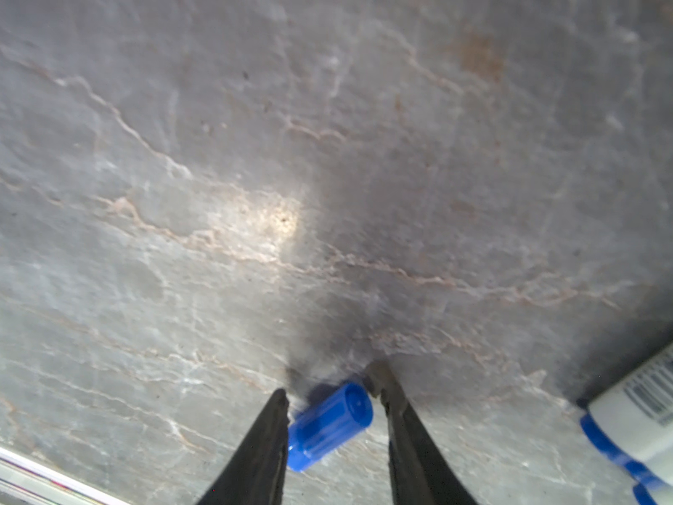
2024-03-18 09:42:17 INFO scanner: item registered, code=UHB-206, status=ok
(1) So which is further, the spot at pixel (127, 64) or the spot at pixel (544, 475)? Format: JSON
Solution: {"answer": "spot at pixel (544, 475)"}
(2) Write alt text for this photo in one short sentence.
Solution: A gripper reaches for a small blue cylinder on a grey, marble-like surface.
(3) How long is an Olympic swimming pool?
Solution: 50 metres
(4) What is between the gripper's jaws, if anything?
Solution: A small blue cylinder
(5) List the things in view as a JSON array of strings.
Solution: ["blue cylinder", "black gripper jaws", "white containers with blue ends", "barcode", "grey veined surface", "pale strip in the corner"]
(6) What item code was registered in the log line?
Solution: The registered item code is UHB-206.
